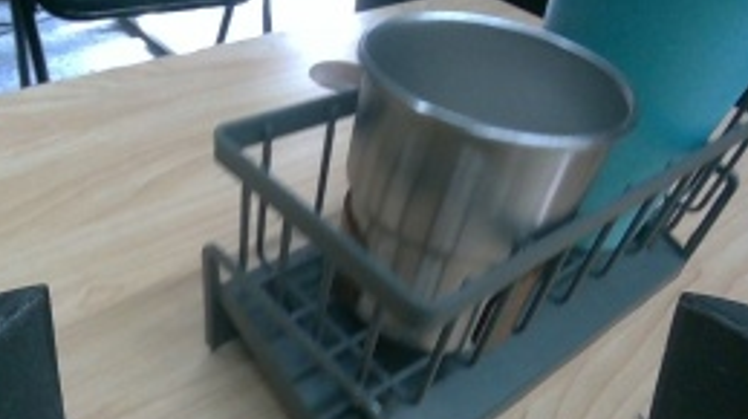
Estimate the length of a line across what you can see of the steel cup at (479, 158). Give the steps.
Physical size ≈ 6.4 cm
Opposite edges: (351, 145), (595, 171)
Size in pixels = √((595 - 351)² + (171 - 145)²) = 245 px
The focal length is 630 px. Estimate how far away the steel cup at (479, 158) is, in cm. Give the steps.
Depth = focal length × physical size / size in pixels = 630 × 6.4 / 245 = 16.5 cm
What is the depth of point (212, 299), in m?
0.235
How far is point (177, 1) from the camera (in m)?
1.034
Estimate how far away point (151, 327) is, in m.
0.266
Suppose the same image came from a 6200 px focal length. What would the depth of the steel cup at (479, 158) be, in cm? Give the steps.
Depth = focal length × physical size / size in pixels = 6200 × 6.4 / 245 = 162.0 cm
